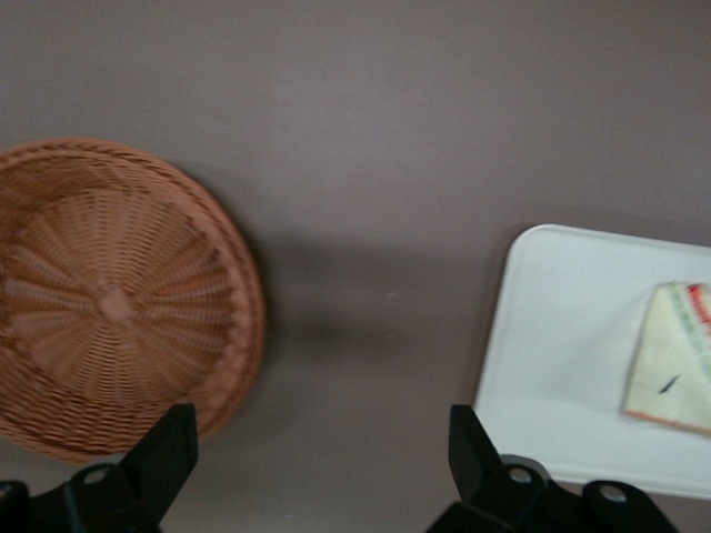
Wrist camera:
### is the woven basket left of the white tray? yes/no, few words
Yes, it's on the left

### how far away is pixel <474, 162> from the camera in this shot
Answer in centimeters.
39.8 cm

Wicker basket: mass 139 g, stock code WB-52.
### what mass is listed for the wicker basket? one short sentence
The wicker basket's listed mass is 139 g.

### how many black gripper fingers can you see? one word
Two

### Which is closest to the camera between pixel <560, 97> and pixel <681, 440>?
Pixel <560, 97>

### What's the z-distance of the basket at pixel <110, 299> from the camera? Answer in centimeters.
40.3 cm

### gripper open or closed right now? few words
It's open

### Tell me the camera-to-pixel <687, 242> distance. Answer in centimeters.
41.6 cm

